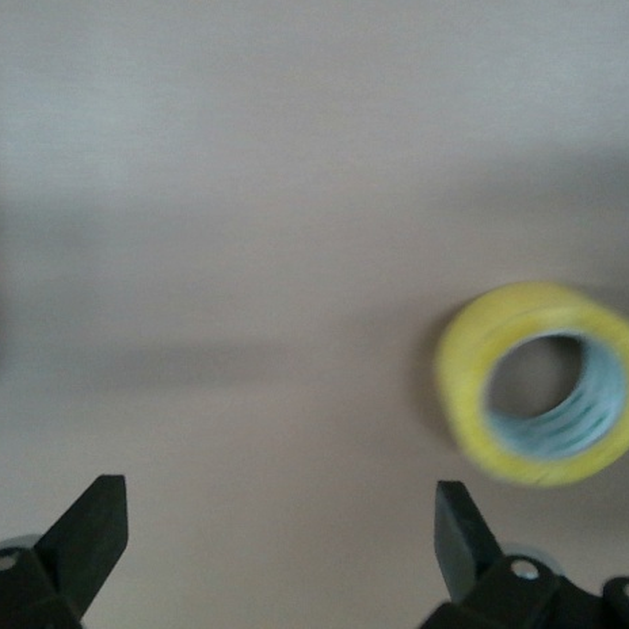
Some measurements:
<question>Report the distance the tape at 559,446 lies ahead of the fingertips along the gripper's heading. (in centimetres) Roughly is fine.</question>
<answer>14</answer>
<question>What's the left-right separation from the fingertips to the tape at 559,446? (in centimetres) Roughly is fine. Positive means left.</question>
<answer>-16</answer>
